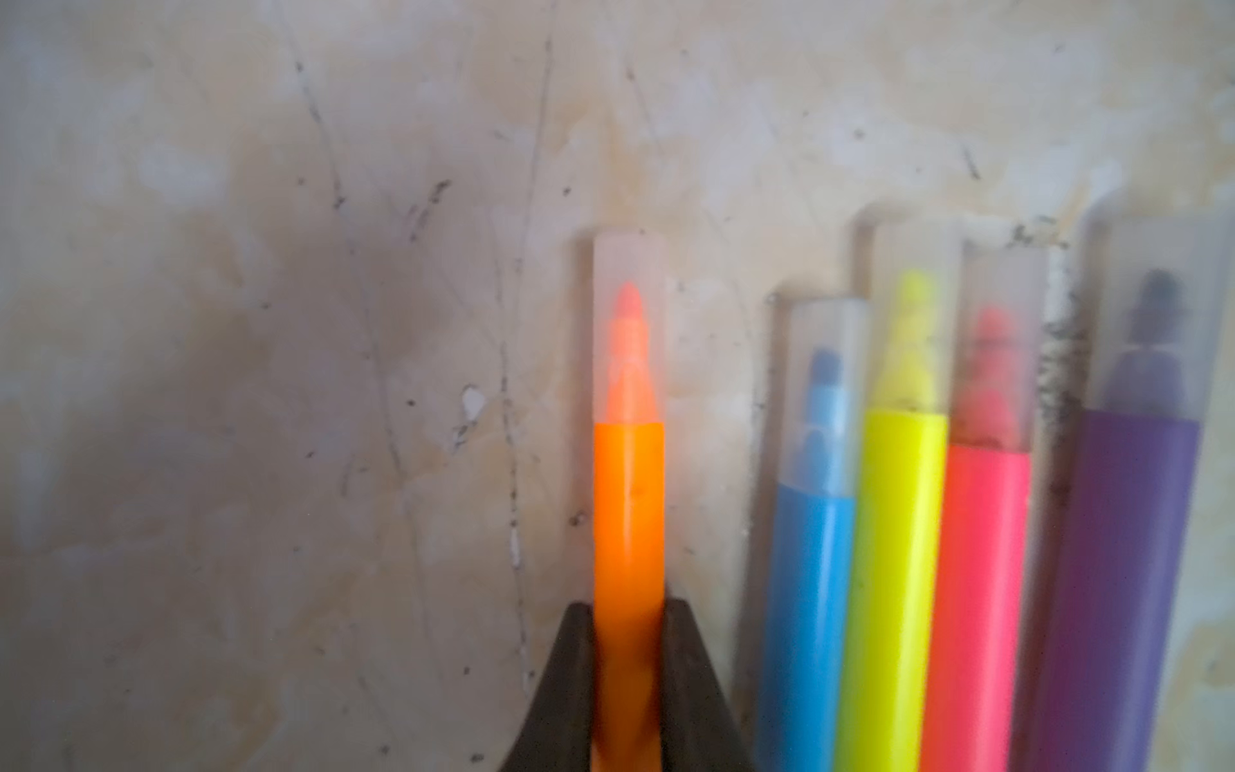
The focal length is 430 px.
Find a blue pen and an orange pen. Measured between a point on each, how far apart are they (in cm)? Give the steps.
Blue pen: at (821, 435), depth ≈ 8.7 cm
Orange pen: at (640, 590), depth ≈ 8.5 cm
Offset across the image ≈ 4.6 cm
Depth offset = 8.7 − 8.5 = 0.2 cm
Distance = √(offset across the image² + depth offset²) = √(4.6² + 0.2²) = 4.6 cm
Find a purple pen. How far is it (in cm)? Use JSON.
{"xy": [1095, 744], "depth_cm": 8.2}
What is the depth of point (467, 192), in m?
0.102
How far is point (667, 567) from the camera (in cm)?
9.8
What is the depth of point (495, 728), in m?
0.102
